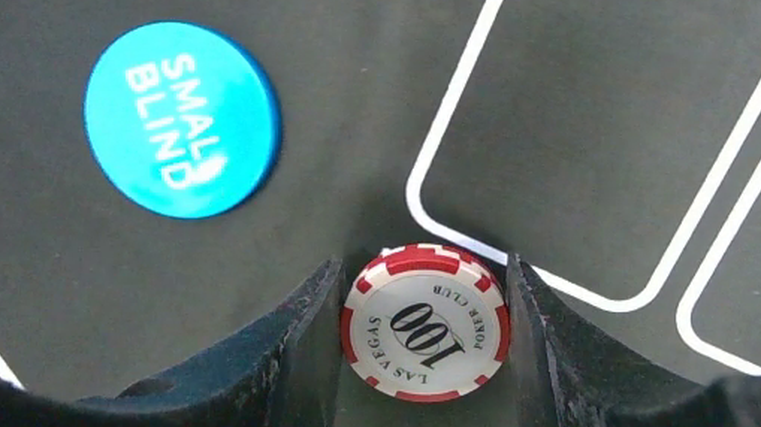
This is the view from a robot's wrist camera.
What would you say the width of the blue button seen at (181,111) is (cm)? 5.0 cm
What distance separates the blue button seen at (181,111) from the camera (cm)? 14.8 cm
